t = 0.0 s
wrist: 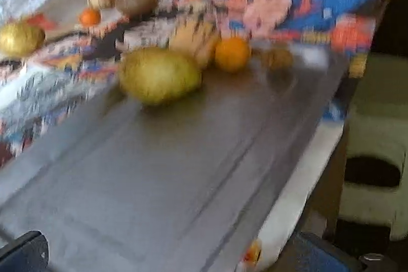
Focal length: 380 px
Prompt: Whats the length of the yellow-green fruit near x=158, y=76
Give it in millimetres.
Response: Roughly 73 millimeters

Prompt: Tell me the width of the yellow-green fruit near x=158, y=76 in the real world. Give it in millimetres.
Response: Roughly 48 millimeters

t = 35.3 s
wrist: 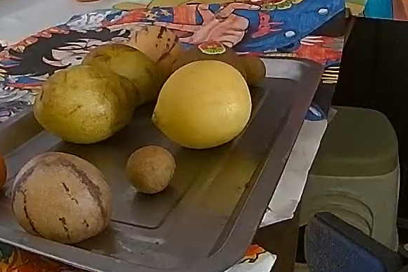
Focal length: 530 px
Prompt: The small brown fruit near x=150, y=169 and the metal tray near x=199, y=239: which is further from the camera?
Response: The small brown fruit

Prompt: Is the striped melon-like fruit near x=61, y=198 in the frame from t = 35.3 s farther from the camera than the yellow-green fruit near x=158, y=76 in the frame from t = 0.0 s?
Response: Nope

